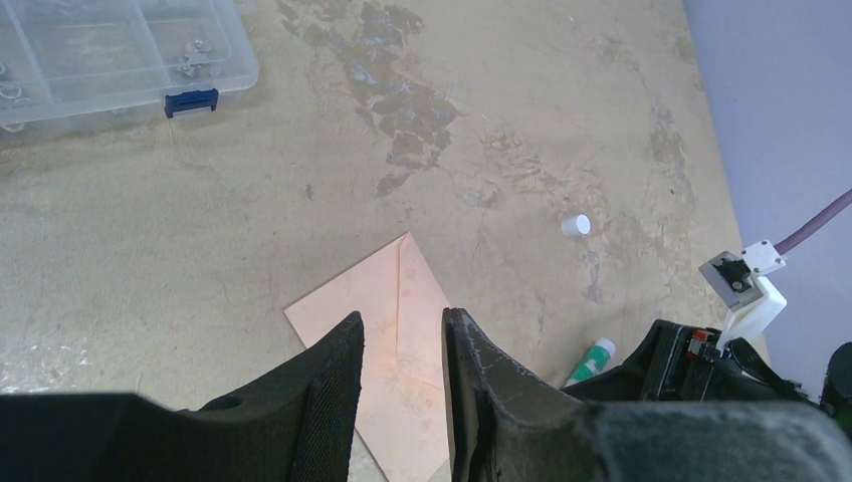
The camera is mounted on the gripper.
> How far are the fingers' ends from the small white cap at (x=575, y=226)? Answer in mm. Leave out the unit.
312
